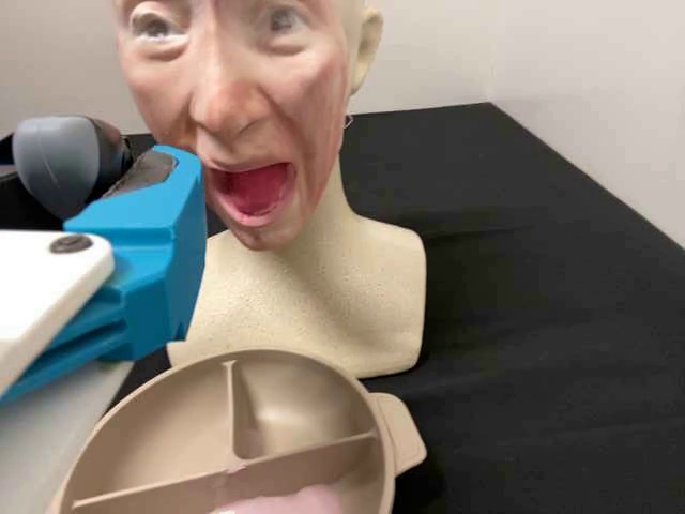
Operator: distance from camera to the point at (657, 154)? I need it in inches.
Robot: 18.4
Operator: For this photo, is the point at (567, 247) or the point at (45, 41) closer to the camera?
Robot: point at (567, 247)
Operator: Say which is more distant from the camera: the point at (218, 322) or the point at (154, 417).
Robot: point at (218, 322)
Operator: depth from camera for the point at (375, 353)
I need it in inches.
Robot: 13.5
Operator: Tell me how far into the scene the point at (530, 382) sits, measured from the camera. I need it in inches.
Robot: 13.0
